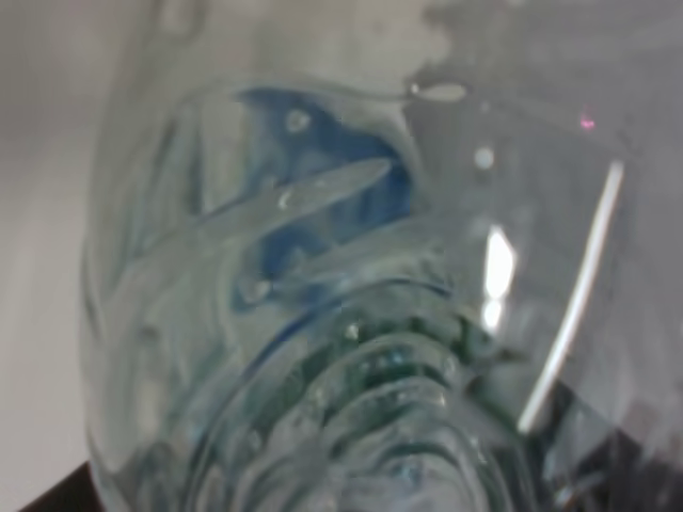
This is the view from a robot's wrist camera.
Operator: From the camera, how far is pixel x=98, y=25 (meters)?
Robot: 0.203 m
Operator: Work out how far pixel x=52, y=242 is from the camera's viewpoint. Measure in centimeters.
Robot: 20.2 cm
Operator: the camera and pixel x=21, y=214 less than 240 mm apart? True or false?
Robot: true
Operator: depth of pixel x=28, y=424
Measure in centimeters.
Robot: 20.8 cm
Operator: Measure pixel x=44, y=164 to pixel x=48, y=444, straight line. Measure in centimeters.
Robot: 9.3 cm
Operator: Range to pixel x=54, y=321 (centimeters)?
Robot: 20.9 cm
